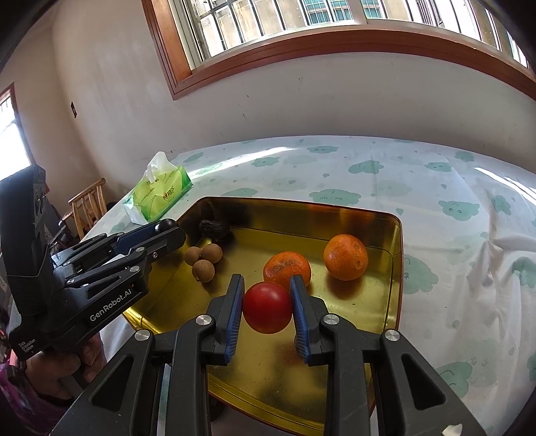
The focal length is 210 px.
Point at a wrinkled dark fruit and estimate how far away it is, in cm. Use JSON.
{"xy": [216, 230], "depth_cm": 24.4}
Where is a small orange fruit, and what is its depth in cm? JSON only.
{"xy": [345, 253], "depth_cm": 16.2}
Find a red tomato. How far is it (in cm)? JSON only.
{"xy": [267, 305], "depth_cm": 9.9}
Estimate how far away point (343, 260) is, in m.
0.16
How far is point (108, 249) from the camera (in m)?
0.15
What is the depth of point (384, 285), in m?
0.16
